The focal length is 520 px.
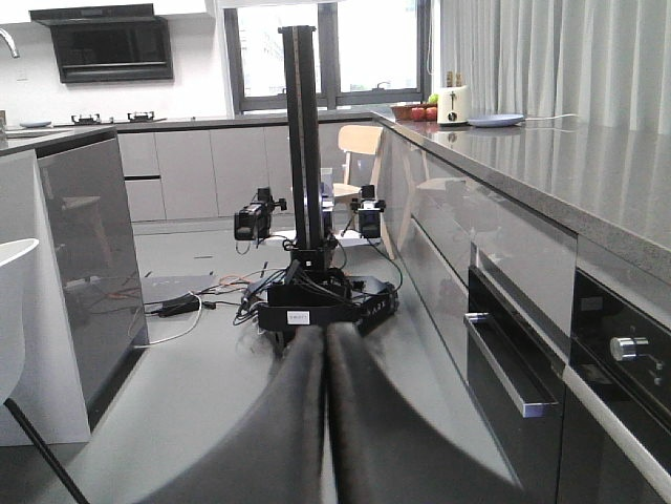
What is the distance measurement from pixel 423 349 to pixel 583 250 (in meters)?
1.328

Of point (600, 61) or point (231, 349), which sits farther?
point (231, 349)

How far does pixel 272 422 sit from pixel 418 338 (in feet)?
7.086

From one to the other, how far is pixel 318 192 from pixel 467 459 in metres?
2.063

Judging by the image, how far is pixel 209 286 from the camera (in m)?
2.901

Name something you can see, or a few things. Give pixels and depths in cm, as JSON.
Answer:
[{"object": "floor", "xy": [200, 390], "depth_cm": 187.8}]

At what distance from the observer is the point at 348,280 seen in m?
2.317

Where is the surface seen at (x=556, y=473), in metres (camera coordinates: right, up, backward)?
(0.446, -0.467, -1.001)

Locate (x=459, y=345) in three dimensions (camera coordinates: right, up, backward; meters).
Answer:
(0.459, -0.393, -1.747)

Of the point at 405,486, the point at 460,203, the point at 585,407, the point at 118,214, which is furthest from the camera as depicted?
the point at 118,214

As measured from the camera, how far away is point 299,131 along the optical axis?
2.032 m

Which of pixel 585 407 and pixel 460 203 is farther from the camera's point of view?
pixel 460 203

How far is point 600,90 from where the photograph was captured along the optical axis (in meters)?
1.811

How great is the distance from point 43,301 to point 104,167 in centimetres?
58.3

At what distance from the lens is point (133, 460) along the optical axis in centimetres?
153.6

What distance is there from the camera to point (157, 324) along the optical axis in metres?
2.432

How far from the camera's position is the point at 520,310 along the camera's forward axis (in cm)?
111.6

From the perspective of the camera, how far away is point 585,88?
72.04 inches
